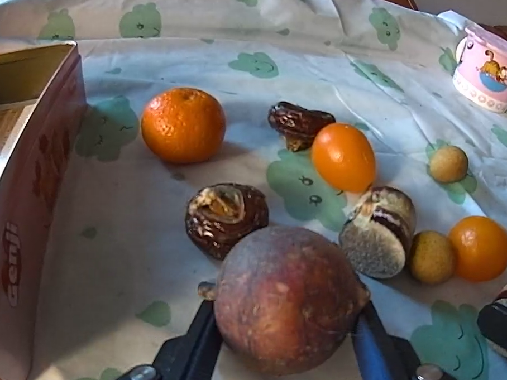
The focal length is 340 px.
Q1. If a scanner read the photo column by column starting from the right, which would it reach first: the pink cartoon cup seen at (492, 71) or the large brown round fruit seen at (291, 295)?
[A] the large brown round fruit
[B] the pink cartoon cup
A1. [B] the pink cartoon cup

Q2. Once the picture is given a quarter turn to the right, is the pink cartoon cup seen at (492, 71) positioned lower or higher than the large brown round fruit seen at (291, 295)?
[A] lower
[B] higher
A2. [A] lower

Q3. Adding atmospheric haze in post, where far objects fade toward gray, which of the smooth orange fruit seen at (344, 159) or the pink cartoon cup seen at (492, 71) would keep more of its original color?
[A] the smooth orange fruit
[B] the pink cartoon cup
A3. [A] the smooth orange fruit

